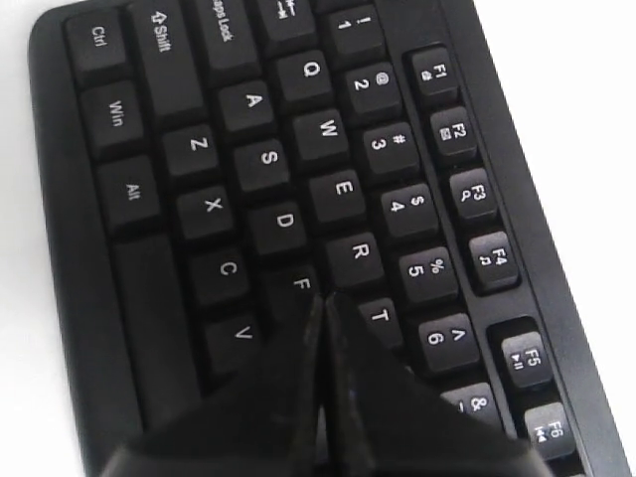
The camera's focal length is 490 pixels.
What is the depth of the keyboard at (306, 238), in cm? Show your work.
Actual span ≈ 14.6 cm
Opposite edges: (50, 238), (551, 238)
Span in pixels = 551 - 50 = 501 px
Depth = focal length * actual span / span in pixels = 490 * 14.6 / 501 = 14.3 cm
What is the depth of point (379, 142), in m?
0.144
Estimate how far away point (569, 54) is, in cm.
17.1
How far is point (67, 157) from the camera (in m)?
0.146
